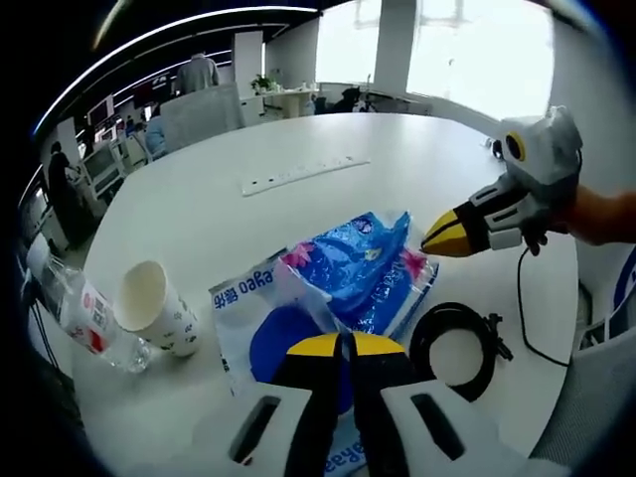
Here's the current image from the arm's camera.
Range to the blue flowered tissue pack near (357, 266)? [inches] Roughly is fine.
7 in.

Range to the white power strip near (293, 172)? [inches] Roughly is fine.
16 in.

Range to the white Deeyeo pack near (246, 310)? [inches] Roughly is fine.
7 in.

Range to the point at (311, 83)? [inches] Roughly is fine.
106 in.

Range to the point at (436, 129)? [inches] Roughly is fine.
36 in.

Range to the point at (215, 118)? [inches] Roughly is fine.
32 in.

